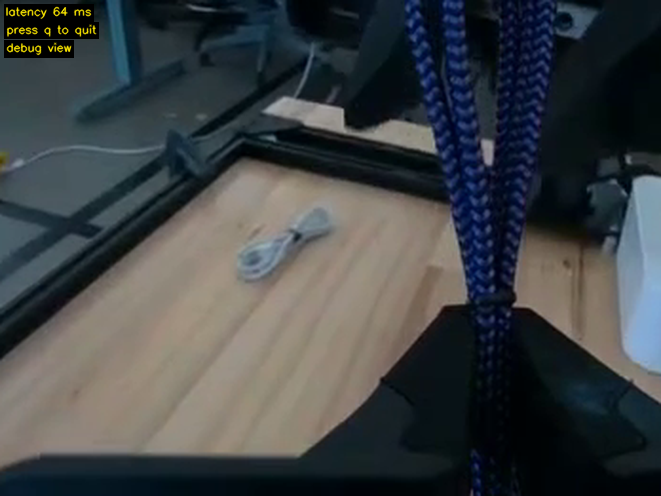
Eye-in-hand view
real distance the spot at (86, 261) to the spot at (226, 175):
19.9 centimetres
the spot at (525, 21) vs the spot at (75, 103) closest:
The spot at (525, 21)
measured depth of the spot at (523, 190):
9.6 centimetres
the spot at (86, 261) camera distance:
53.5 centimetres
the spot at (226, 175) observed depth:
69.2 centimetres
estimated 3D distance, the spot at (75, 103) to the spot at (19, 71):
50.7 centimetres
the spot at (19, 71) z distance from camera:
329.6 centimetres
